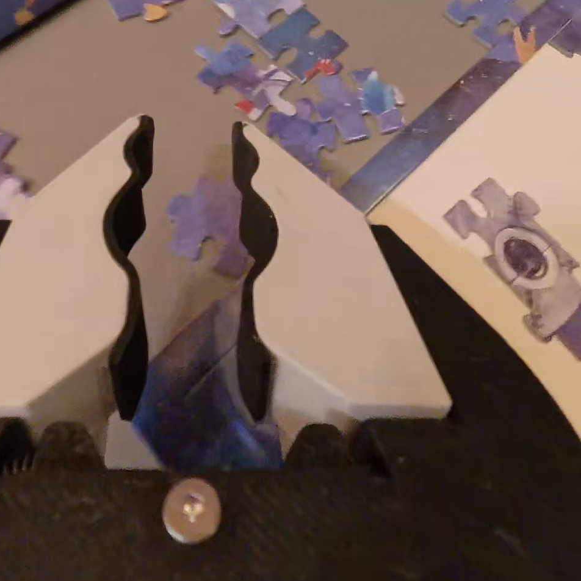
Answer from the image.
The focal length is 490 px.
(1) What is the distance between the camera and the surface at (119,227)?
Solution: 9.3 centimeters, roughly.
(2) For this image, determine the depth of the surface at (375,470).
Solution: Approximately 7.2 centimeters.
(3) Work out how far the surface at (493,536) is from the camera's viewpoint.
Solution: Depth: 6.0 centimeters.
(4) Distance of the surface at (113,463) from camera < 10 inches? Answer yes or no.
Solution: Yes.
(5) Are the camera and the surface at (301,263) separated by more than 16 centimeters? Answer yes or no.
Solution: No.
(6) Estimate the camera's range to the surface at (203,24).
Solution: The surface at (203,24) sits about 18.9 centimeters away.
